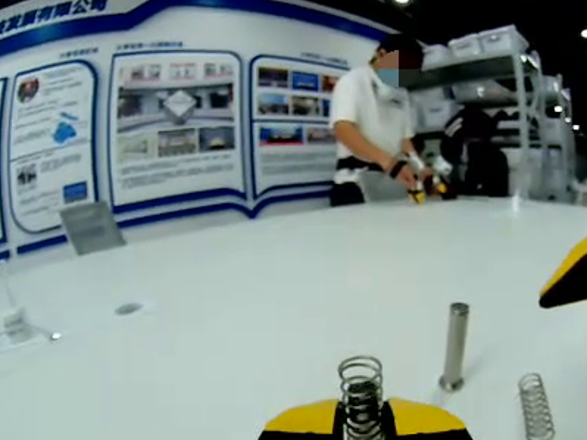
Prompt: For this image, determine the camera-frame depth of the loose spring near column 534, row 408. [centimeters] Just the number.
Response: 10.7

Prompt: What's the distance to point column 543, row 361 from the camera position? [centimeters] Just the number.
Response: 15.3

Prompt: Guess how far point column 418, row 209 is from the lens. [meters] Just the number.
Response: 1.001

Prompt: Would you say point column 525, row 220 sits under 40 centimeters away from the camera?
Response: No.

